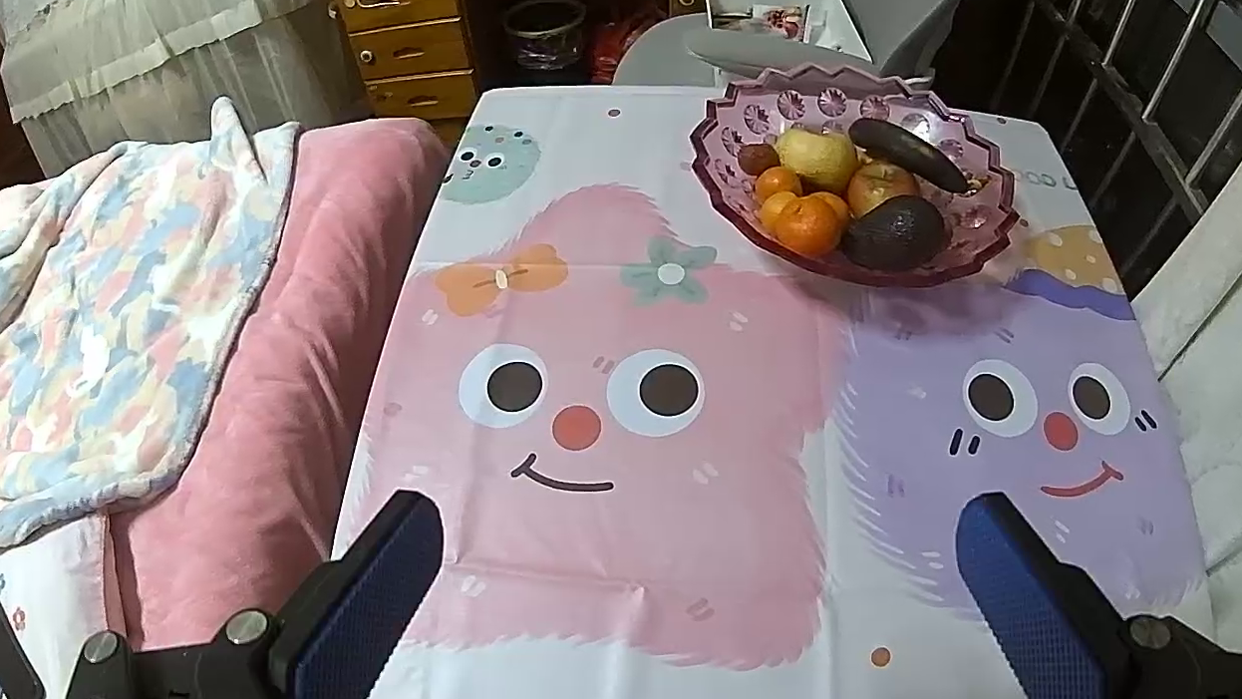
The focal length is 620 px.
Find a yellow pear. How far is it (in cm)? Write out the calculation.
Pixel: (821, 155)
Edges: (776, 150), (858, 167)
Apparent size = sqrt((858 - 776)^2 + (167 - 150)^2) = 84 px
Actual size: about 7.1 cm
Depth = focal length * actual size / apparent size = 620 * 7.1 / 84 = 52.4 cm
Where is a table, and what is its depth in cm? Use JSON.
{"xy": [657, 546], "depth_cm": 37.0}
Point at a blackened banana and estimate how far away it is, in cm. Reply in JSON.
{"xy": [906, 153], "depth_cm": 46.3}
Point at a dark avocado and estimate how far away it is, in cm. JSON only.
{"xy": [896, 234], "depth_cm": 42.9}
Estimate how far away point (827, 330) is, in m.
0.463
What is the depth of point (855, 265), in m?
0.460
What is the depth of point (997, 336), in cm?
46.2
